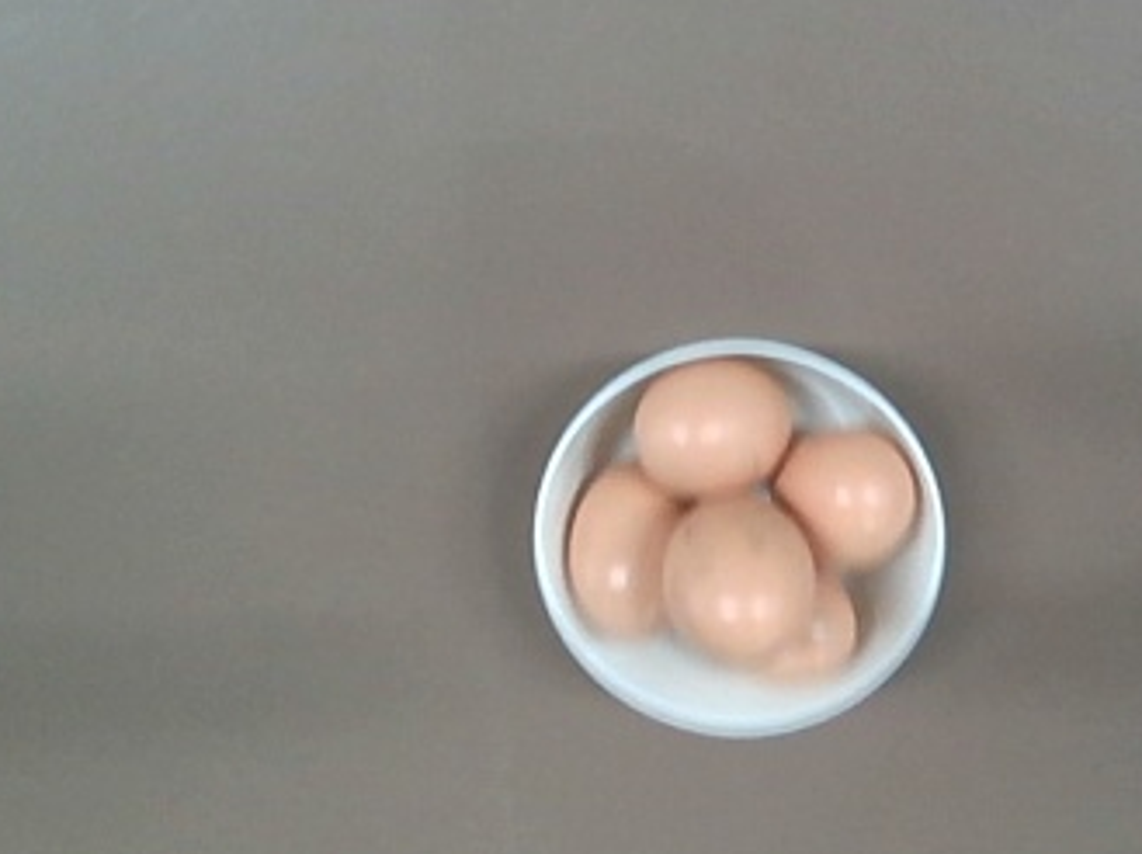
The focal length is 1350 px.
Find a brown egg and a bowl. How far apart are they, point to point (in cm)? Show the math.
Brown egg: at (709, 418), depth: about 37.9 cm
Bowl: at (664, 678), depth: about 41.2 cm
Gap across the image: about 8.0 cm
Depth gap = 41.2 - 37.9 = 3.3 cm
Distance = sqrt(gap across the image^2 + depth gap^2) = sqrt(8.0^2 + 3.3^2) = 8.7 cm
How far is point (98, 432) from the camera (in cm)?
43.3
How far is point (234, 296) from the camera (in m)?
0.420
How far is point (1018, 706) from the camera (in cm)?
45.5
